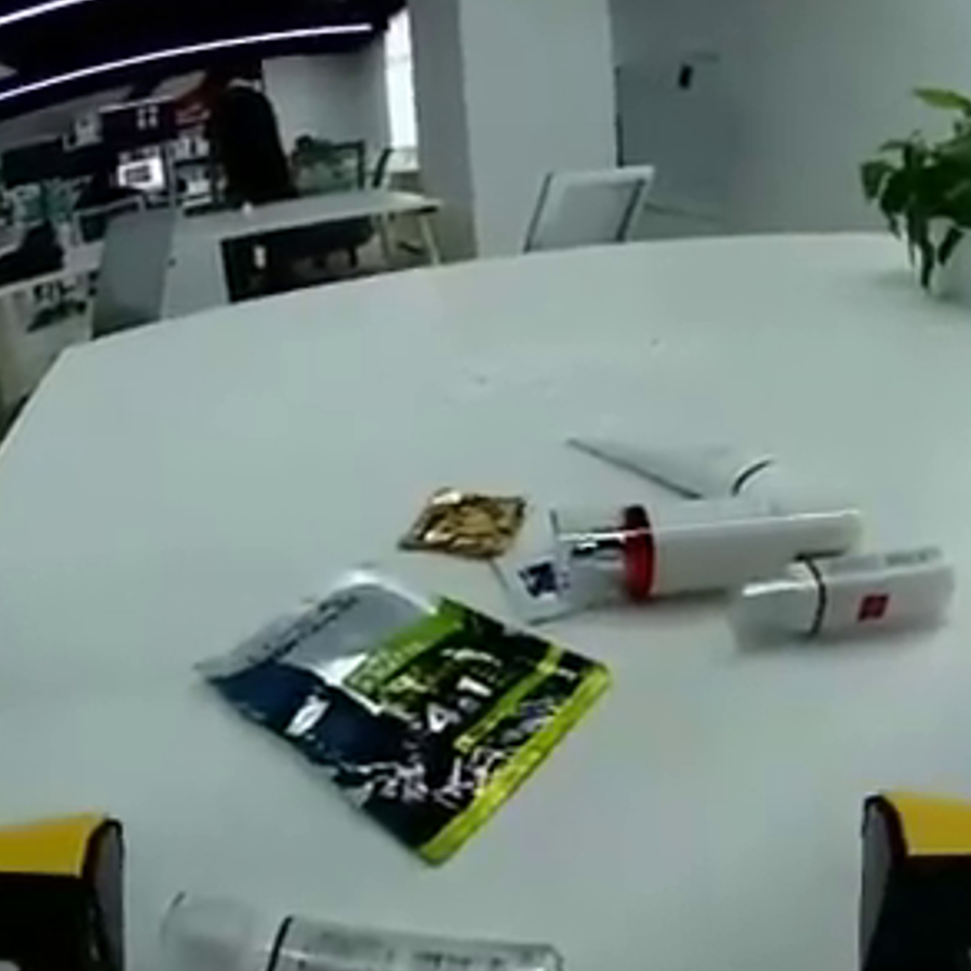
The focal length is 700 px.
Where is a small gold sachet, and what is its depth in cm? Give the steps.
Location: (465, 525)
Edges: (414, 519), (523, 530)
Apparent size = √((523 - 414)² + (530 - 519)²) = 110 px
Real size ≈ 6.8 cm
Distance from the camera = focal length · real size / apparent size = 700 · 6.8 / 110 = 43.3 cm
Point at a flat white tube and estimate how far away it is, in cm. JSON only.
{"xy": [674, 472], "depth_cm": 45.8}
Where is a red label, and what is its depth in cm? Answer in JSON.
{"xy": [859, 601], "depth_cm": 29.9}
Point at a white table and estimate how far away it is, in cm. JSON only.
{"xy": [273, 412], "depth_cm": 61.2}
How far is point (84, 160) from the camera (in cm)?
421.3
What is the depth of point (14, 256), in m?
1.985
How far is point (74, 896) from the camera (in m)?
0.067
